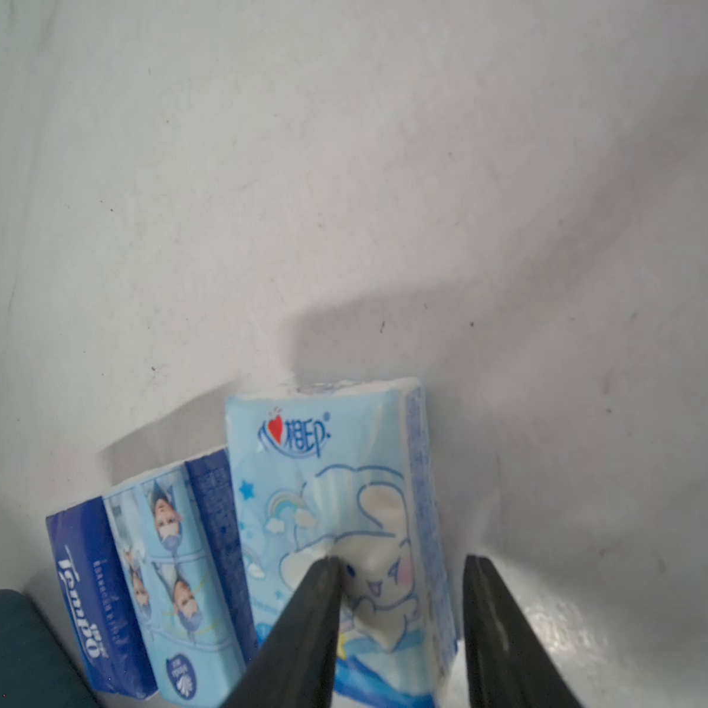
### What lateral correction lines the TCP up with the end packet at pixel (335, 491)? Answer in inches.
0.6 to the left

